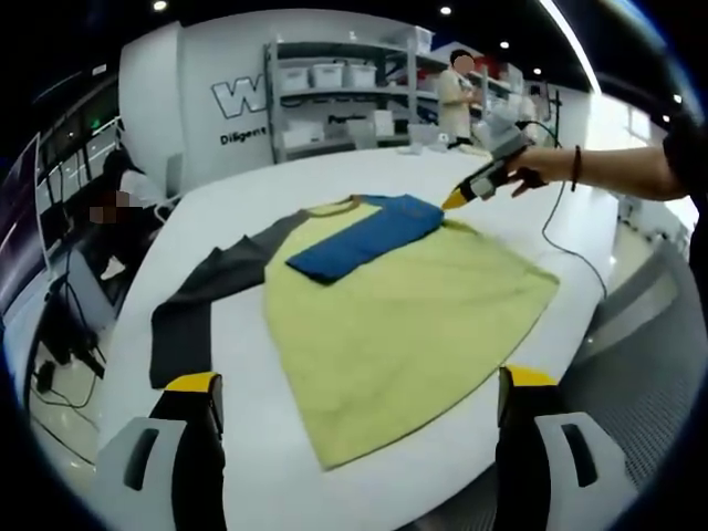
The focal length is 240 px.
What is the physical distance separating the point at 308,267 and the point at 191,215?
516 millimetres

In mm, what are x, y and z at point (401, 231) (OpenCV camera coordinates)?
(69, -55, 380)

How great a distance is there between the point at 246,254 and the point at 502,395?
14.41 inches

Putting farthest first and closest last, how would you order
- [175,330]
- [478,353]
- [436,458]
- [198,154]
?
[198,154], [175,330], [478,353], [436,458]

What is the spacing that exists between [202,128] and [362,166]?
221.7 cm

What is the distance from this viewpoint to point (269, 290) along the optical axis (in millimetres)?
279

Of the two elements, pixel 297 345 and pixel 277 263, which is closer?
pixel 297 345

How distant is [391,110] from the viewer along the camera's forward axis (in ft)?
8.784

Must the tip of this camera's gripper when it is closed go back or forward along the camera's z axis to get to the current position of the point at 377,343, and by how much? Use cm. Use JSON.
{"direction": "forward", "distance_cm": 9.0}

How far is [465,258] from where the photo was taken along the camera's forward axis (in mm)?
319

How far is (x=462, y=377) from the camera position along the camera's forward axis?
176 mm

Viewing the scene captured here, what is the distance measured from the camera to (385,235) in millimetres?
375

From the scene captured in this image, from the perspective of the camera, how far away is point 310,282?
0.291m

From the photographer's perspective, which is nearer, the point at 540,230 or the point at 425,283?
the point at 425,283

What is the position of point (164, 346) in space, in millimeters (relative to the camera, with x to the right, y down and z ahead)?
(-235, 99, 198)

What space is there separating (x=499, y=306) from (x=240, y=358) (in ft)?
0.951

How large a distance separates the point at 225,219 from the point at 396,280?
44.1 centimetres

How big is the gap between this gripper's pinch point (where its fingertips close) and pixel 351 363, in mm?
83

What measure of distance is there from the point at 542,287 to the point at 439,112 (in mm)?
2121

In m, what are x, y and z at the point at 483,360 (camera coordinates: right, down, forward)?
(0.119, 0.090, 0.187)

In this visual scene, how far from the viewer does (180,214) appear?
23.22 inches

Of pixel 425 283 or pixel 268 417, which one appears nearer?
pixel 268 417

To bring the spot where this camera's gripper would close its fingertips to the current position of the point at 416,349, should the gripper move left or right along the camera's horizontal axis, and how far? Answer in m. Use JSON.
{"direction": "right", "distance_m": 0.057}

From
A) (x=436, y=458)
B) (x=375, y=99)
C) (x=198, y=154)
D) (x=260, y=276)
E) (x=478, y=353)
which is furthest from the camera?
(x=375, y=99)

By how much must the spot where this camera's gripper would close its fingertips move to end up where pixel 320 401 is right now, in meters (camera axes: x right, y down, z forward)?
(-0.029, 0.061, 0.044)

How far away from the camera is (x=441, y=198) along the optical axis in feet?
1.709

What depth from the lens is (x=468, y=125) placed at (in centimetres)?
170.7
